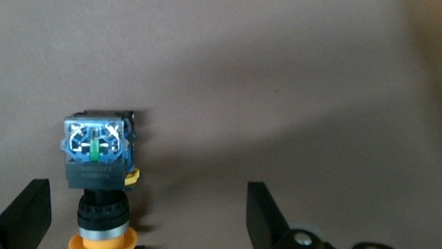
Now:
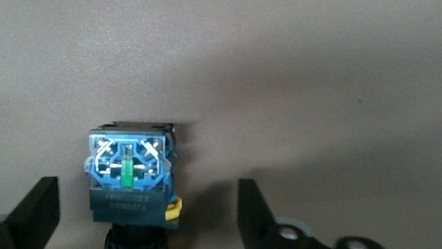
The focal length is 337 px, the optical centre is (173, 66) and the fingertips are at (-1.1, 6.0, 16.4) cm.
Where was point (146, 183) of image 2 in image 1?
[109, 157]
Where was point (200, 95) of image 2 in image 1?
[154, 88]
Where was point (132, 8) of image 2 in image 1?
[98, 18]
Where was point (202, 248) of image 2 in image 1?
[156, 209]
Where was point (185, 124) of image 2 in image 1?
[143, 111]
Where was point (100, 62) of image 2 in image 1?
[72, 61]
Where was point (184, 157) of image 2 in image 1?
[141, 137]
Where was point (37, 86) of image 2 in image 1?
[20, 82]
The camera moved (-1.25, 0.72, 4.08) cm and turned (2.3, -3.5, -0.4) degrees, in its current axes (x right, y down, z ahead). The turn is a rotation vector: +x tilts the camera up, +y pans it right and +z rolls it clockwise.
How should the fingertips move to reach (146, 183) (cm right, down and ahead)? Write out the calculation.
Same point in image 1: (109, 157)
Lens distortion: small
Corrected for the turn = (109, 157) rotated by (-2.3, 3.5, 0.4) degrees = (129, 170)
Parallax in x = 129 − 146 = -17 px
Pixels from centre = 129 − 173 = -44 px
Depth = (focal length × move right − pixels from centre × move ahead) / parallax = (337 × (-1.25) − (-44) × 4.08) / (-17) = (-421.25 − (-179.52)) / (-17) = -241.73 / (-17) = 14.2 cm
Right of the camera = (x − centre x) × depth / focal length = (146 − 173) × 14.2 / 337 = -1.1 cm
Down from the camera = (y − centre y) × depth / focal length = (183 − 66) × 14.2 / 337 = 4.9 cm
From the fingertips = (right, down, depth) − fingertips = (-1.1, 4.9, 14.2) − (-1.1, 6.0, 16.4) = (0.0, -1.1, -2.2) cm
Would the fingertips close on that exact spot? maybe
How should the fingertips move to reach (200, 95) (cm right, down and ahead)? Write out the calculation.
Same point in image 1: (154, 88)
Lens distortion: small
Corrected for the turn = (154, 88) rotated by (-2.3, 3.5, 0.4) degrees = (174, 102)
Parallax in x = 174 − 200 = -26 px
Pixels from centre = 174 − 173 = 1 px
Depth = (focal length × move right − pixels from centre × move ahead) / parallax = (337 × (-1.25) − 1 × 4.08) / (-26) = (-421.25 − 4.08) / (-26) = -425.33 / (-26) = 16.4 cm
Right of the camera = (x − centre x) × depth / focal length = (200 − 173) × 16.4 / 337 = 1.3 cm
Down from the camera = (y − centre y) × depth / focal length = (95 − 66) × 16.4 / 337 = 1.4 cm
From the fingertips = (right, down, depth) − fingertips = (1.3, 1.4, 16.4) − (-1.1, 6.0, 16.4) = (2.4, -4.6, 0.0) cm
Would the fingertips close on that exact spot? no
